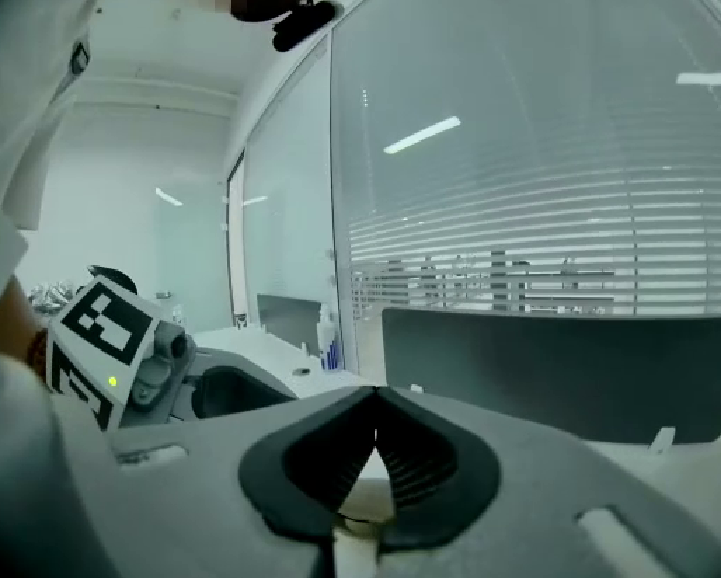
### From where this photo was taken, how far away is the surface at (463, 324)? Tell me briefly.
Depth: 39.4 cm.

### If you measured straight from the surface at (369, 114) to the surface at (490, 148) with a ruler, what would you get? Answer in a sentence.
That's roughly 39.4 cm.

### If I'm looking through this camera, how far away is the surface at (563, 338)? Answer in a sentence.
The surface at (563, 338) sits about 26.0 cm away.

